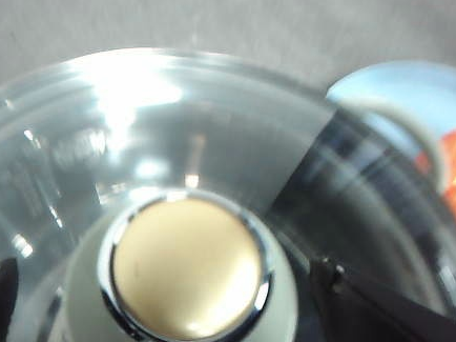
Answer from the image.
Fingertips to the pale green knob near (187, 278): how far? 1.1 cm
